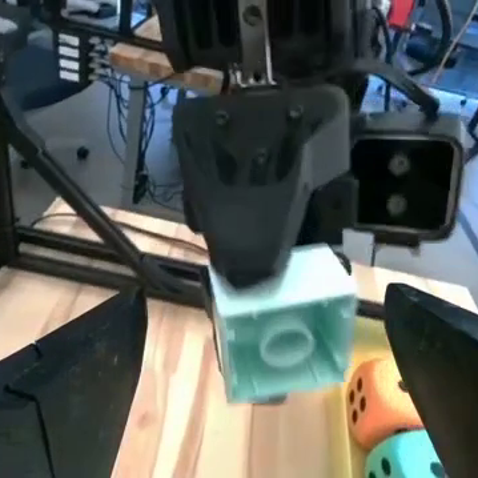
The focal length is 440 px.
planar gripper move to the blue block at (404, 458) = 15.4 cm right and 29.4 cm down
distance from camera to the blue block at (404, 458) = 41.8 cm
end effector tip to the pale teal building block at (285, 318) distance = 1.2 cm
